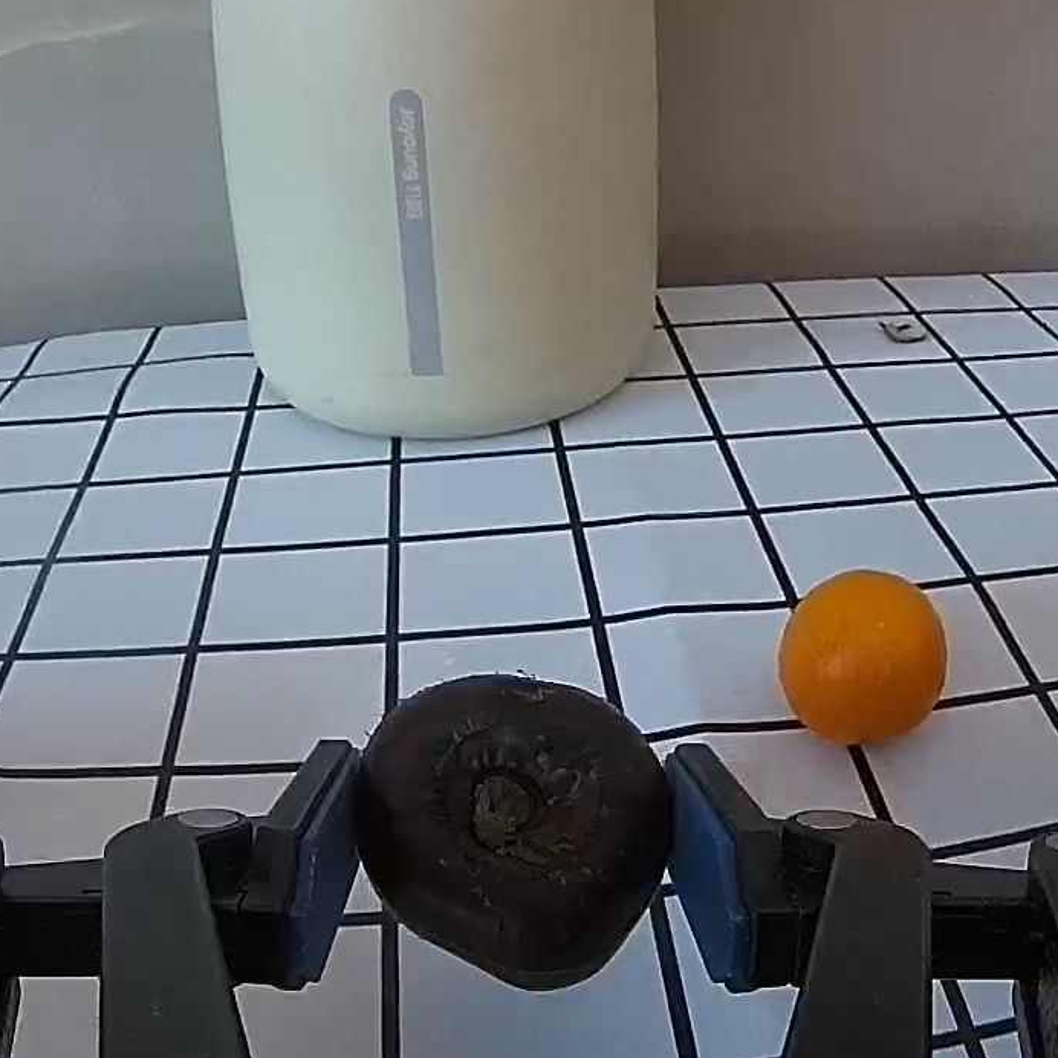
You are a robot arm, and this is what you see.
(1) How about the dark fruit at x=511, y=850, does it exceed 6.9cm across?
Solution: nope
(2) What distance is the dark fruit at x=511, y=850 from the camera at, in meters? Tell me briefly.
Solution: From where the picture was taken, the dark fruit at x=511, y=850 is about 0.132m away.
